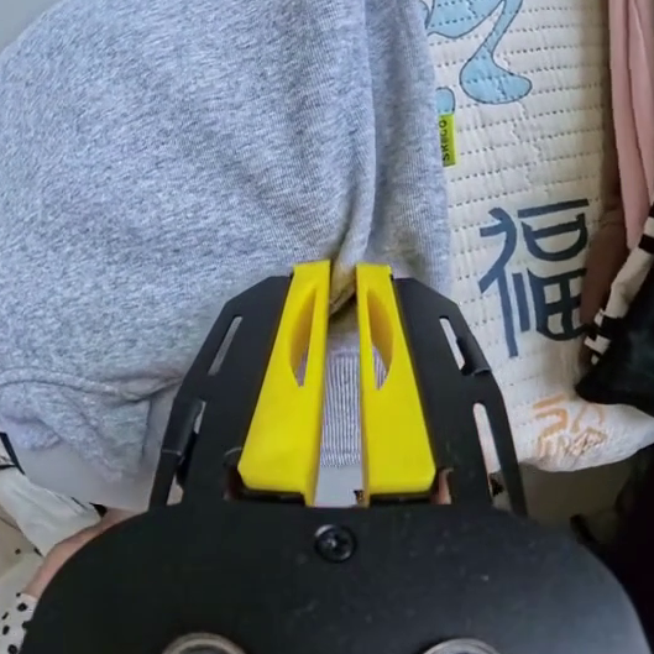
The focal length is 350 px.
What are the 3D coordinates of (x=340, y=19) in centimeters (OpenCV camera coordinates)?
(0.5, -15.0, 12.8)

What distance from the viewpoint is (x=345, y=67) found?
142 millimetres

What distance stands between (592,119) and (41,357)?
0.386m

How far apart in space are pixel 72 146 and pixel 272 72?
0.128 m

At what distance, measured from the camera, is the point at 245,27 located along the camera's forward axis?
0.452 ft

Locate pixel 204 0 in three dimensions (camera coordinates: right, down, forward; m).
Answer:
(-0.073, -0.177, 0.132)

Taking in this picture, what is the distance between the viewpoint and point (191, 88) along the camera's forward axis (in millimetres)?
147

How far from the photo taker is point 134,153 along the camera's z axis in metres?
0.158

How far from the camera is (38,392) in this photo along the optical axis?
19.5cm

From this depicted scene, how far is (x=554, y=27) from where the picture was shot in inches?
5.24

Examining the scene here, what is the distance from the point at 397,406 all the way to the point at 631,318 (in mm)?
155

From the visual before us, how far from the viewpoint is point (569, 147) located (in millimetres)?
157

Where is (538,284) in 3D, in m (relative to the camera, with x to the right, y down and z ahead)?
(0.126, -0.022, 0.183)

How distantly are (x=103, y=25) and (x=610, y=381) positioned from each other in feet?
1.179

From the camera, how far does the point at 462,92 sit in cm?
16.2

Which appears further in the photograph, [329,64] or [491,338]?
[491,338]

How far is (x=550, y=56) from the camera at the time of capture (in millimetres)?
141

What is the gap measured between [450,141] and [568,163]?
0.247 ft

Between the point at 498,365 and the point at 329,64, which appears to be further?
the point at 498,365

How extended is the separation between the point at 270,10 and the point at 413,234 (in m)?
0.144
